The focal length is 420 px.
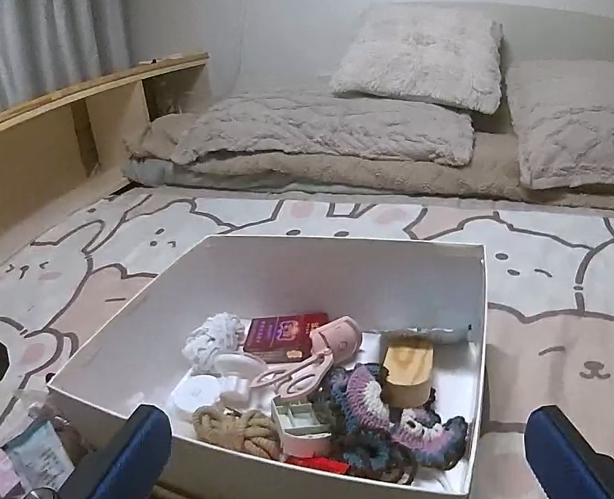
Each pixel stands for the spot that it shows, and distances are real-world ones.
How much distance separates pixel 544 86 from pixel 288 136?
59.5 cm

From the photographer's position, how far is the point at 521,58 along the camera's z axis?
962 millimetres

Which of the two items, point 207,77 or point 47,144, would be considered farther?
point 207,77

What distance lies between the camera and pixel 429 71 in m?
0.861

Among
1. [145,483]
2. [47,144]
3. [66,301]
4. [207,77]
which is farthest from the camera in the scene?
[207,77]

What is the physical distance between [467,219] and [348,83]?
0.454 metres

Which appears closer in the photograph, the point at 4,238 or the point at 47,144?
the point at 4,238

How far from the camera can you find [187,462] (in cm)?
22.3

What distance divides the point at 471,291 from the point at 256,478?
275 mm

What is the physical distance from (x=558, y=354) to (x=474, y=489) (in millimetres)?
191

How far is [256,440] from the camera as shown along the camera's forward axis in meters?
0.309

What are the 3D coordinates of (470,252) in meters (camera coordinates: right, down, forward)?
(0.151, 0.001, 0.369)

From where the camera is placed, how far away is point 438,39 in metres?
0.863

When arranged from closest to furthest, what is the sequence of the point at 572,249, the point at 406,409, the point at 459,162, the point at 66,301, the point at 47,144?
the point at 406,409, the point at 572,249, the point at 66,301, the point at 459,162, the point at 47,144

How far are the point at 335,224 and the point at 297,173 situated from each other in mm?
211

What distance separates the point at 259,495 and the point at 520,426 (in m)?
0.234

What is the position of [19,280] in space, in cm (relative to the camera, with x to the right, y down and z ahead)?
(-54.8, 4.3, 65.9)

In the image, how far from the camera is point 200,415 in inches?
12.79

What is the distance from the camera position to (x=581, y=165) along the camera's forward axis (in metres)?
0.664

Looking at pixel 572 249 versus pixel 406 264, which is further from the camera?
pixel 572 249

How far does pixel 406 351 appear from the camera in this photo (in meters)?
0.376

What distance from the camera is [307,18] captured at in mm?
1140

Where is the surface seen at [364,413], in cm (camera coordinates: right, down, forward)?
(4.1, 12.0, 29.1)
